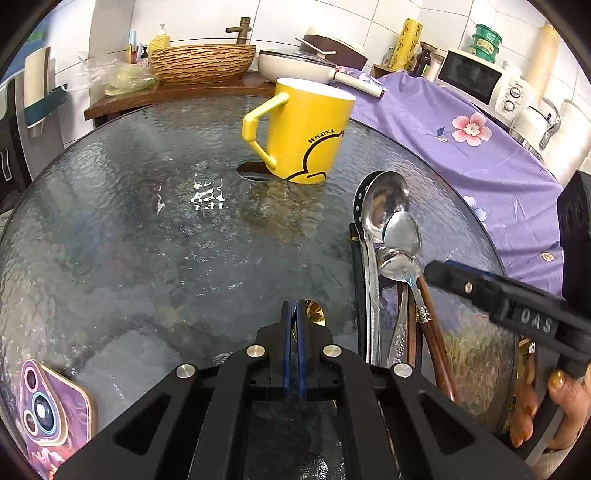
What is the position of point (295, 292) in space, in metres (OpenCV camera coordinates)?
(0.000, 0.031, 0.157)

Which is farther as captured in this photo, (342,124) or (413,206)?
(413,206)

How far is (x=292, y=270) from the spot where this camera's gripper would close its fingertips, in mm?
43

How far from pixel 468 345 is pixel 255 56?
42.43 inches

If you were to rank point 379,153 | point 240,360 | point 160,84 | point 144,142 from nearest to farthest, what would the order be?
point 240,360, point 144,142, point 379,153, point 160,84

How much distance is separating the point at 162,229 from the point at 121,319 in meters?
0.083

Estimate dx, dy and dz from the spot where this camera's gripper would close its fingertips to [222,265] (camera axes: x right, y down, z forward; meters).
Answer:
(-0.053, -0.023, 0.028)

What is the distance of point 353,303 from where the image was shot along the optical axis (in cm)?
16.1

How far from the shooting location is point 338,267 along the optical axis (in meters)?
0.180

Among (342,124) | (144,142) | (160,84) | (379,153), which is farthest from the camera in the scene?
(160,84)

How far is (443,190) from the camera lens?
0.357 m

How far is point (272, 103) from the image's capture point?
0.574ft

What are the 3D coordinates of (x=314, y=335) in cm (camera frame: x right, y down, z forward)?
(0.8, 3.7, 9.2)

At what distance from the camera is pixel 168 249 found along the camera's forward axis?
0.155 meters

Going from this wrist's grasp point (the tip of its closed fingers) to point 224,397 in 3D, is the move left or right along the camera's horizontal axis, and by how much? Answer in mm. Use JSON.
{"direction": "left", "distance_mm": 21}

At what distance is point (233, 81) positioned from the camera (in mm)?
601

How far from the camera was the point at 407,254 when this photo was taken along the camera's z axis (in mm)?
184

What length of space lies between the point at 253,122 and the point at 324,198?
0.356 ft

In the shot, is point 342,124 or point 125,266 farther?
point 342,124

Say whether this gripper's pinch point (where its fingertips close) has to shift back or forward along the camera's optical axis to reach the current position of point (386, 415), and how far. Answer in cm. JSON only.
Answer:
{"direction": "back", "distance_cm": 7.1}

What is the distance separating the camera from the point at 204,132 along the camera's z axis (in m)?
0.296

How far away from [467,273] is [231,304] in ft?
0.548

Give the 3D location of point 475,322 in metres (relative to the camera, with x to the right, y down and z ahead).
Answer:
(0.189, 0.078, 0.171)

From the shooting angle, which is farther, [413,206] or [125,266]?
[413,206]

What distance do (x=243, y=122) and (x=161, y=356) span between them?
194mm

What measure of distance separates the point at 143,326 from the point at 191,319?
0.113 feet

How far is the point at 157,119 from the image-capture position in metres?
0.317
